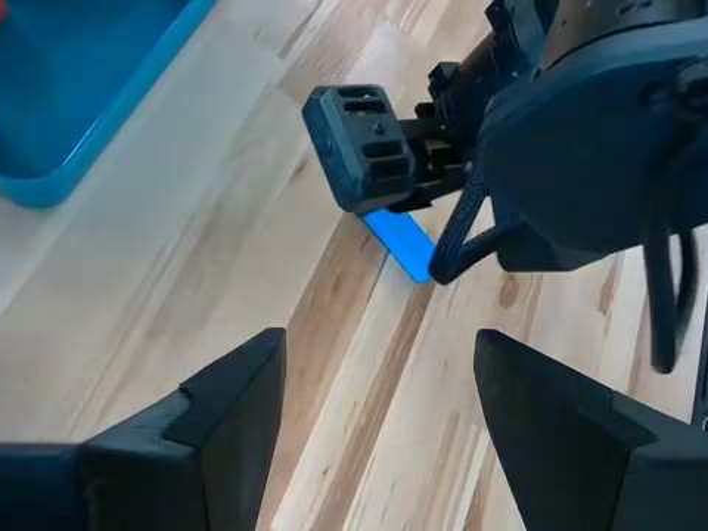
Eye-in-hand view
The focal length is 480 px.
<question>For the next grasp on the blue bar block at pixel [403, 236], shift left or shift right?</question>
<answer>Right.</answer>
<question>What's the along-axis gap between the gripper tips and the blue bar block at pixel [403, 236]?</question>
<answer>About 224mm.</answer>
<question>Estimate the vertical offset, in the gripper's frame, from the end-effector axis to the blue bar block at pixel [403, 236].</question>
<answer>Down 36mm.</answer>
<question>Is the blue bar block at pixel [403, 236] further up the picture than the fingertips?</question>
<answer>Yes.</answer>
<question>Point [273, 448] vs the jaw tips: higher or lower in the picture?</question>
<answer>Lower.</answer>
